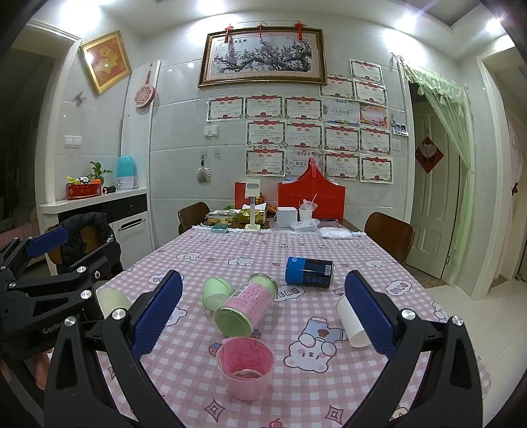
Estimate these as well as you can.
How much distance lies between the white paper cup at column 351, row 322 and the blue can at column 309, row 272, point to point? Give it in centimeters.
Best guess: 18.4 cm.
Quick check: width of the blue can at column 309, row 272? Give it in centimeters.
6.6 cm
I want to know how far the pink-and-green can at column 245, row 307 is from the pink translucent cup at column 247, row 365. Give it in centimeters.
The distance is about 9.2 cm.
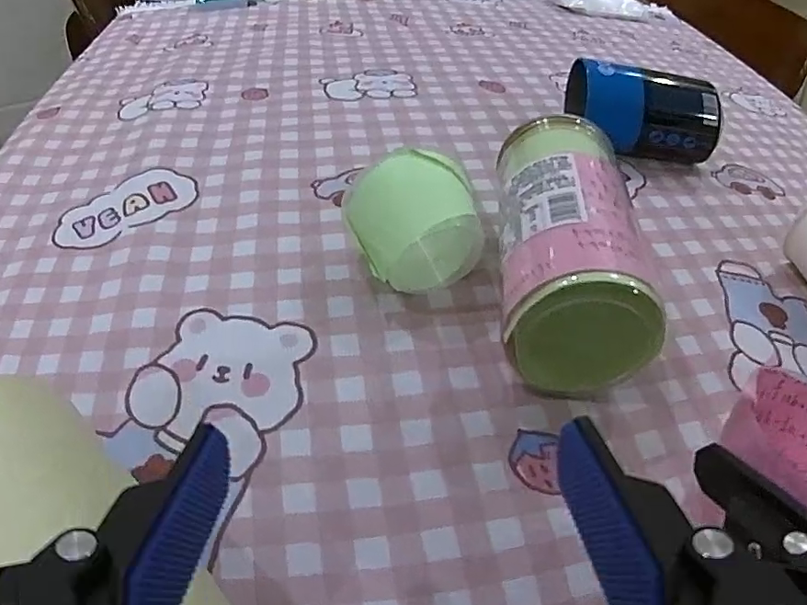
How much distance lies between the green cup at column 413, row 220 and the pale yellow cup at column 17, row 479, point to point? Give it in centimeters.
Best guess: 18.3 cm.
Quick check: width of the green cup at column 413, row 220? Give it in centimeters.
6.0 cm
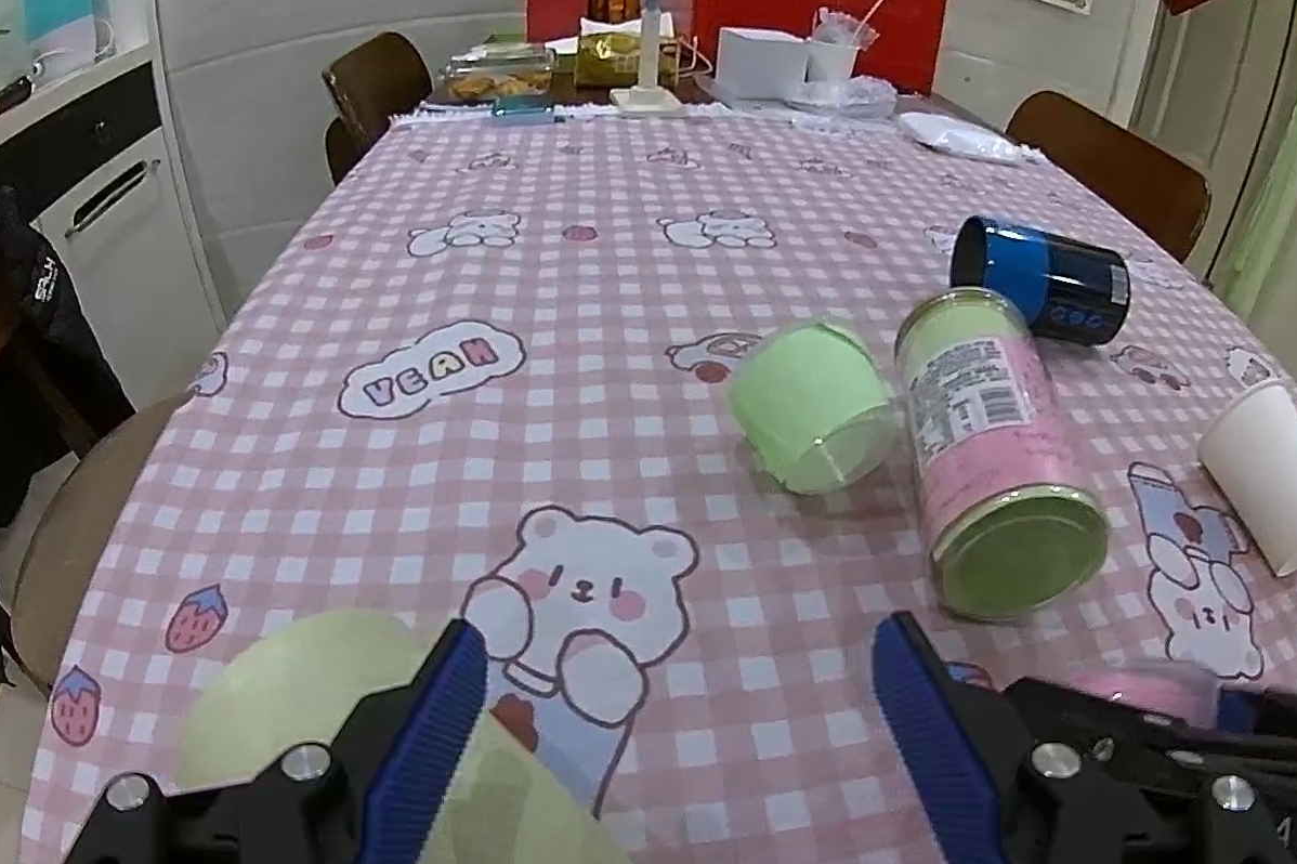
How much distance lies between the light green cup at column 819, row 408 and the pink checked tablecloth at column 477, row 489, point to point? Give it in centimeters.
Best guess: 13.6 cm.
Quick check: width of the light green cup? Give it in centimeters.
5.7 cm
